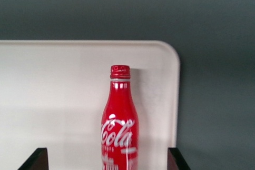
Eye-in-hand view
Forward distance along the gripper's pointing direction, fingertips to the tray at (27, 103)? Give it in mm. 199 millimeters
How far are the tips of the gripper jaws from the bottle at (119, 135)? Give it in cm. 12.2 centimeters
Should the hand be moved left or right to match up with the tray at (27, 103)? left
